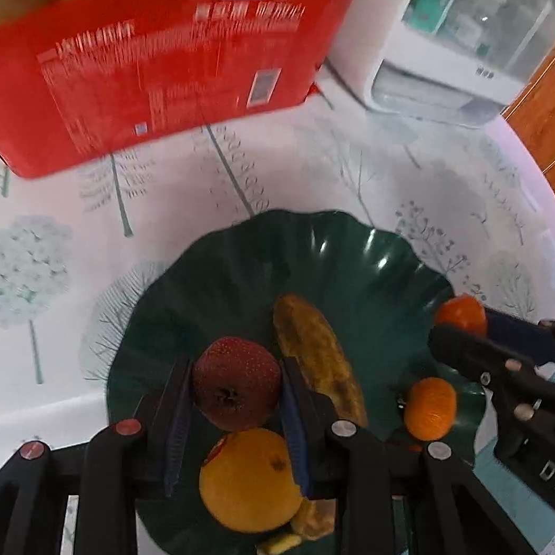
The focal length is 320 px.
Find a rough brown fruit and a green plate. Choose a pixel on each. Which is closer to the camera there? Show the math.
Rough brown fruit: pixel (236, 379), depth ≈ 10.2 cm
Green plate: pixel (379, 298), depth ≈ 20.0 cm
Compare the depths: 10.2 < 20.0
Closer: rough brown fruit
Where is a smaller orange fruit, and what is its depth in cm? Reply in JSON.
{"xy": [432, 398], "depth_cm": 15.3}
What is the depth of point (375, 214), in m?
0.24
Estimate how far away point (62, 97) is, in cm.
15.3
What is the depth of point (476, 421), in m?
0.16
